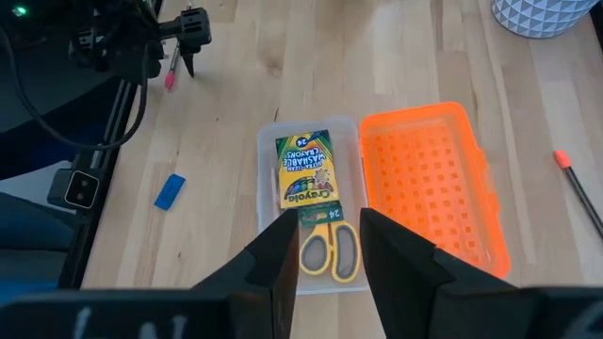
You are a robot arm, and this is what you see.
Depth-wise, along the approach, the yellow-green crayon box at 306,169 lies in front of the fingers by twenty-six centimetres.
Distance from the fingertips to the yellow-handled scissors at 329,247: twenty-eight centimetres.
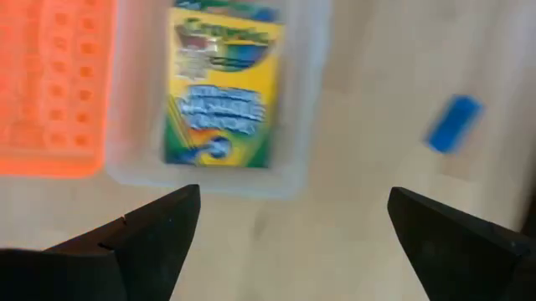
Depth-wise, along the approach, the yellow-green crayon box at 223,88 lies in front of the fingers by eight centimetres.
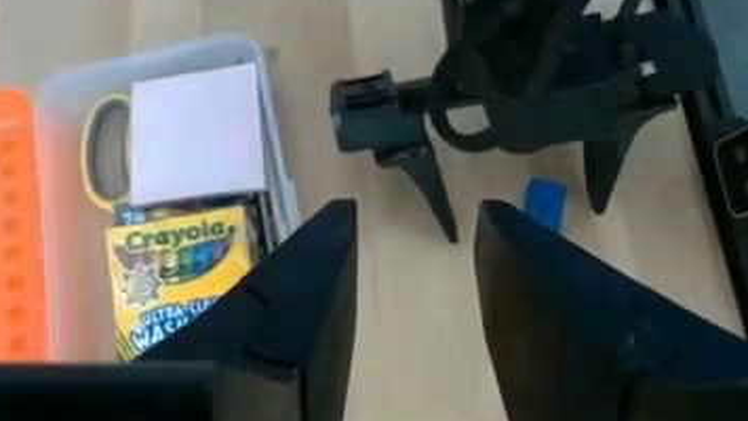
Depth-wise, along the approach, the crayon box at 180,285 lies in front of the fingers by nineteen centimetres.
